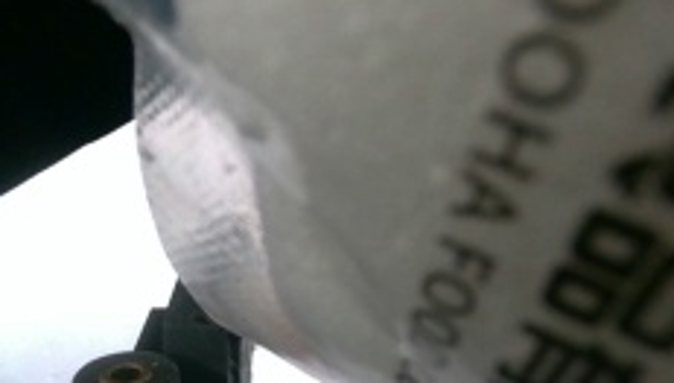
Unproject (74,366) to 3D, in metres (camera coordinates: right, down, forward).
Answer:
(-0.109, 0.072, 0.250)

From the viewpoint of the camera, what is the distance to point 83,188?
342mm

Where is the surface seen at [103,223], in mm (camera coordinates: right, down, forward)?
(-120, 16, 318)

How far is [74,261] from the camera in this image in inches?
11.78

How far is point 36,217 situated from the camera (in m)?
0.33

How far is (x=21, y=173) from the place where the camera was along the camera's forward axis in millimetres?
362

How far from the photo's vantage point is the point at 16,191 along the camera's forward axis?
1.148 feet

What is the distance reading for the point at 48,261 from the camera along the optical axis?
0.30 m

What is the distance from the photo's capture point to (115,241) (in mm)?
306

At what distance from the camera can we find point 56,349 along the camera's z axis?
0.26 metres

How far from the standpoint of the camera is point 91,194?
338mm
